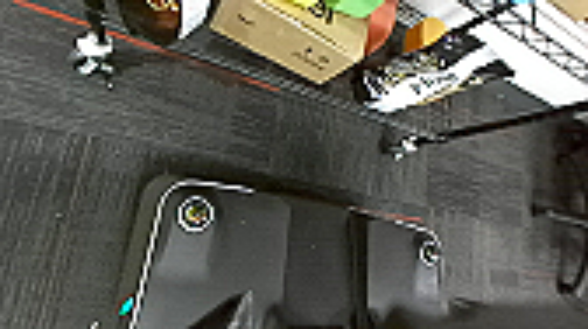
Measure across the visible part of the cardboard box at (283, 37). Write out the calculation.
Real size ≈ 27.9 cm
Opposite edges: (215, 21), (362, 56)
Size in the image = √((362 − 215)² + (56 − 21)²) = 151 px
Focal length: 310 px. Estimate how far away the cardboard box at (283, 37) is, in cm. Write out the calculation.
Depth = focal length × real size ÷ size in the image = 310 × 27.9 ÷ 151 = 57.3 cm
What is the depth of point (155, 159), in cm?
75.1
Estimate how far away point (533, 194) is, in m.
1.486
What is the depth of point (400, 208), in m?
1.090
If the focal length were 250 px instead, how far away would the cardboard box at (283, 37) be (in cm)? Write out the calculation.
Depth = focal length × real size ÷ size in the image = 250 × 27.9 ÷ 151 = 46.2 cm
